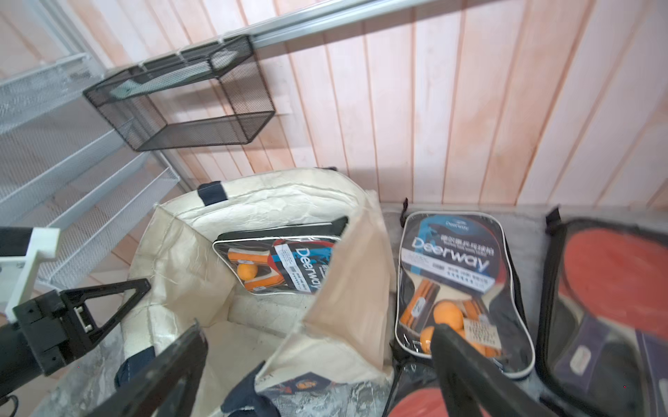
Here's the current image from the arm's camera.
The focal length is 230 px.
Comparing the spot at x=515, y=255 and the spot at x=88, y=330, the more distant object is the spot at x=515, y=255.
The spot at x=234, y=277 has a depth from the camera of 46.7cm.
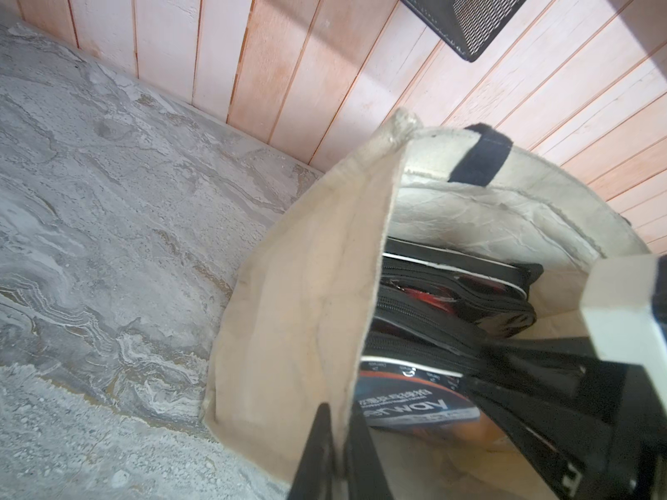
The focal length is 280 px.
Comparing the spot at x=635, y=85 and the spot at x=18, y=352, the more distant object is the spot at x=635, y=85.
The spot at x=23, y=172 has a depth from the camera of 27.1cm.
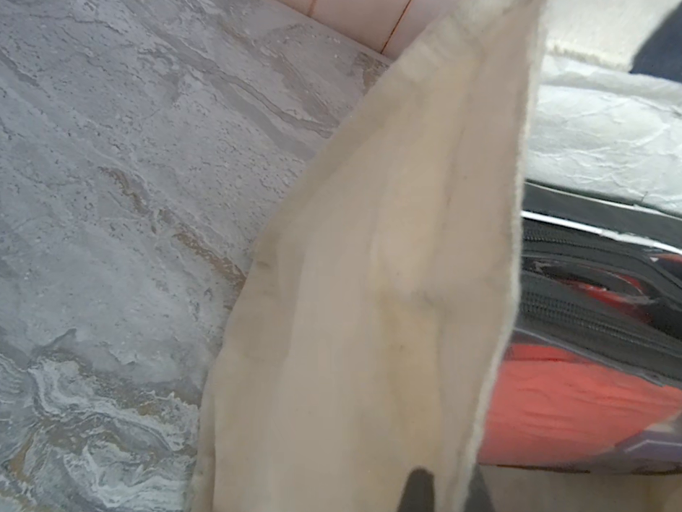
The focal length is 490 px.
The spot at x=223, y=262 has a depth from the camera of 31.5cm.
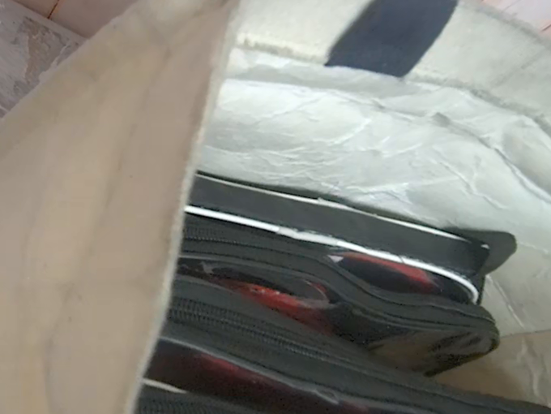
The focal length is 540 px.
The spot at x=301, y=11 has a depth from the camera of 14.0cm.
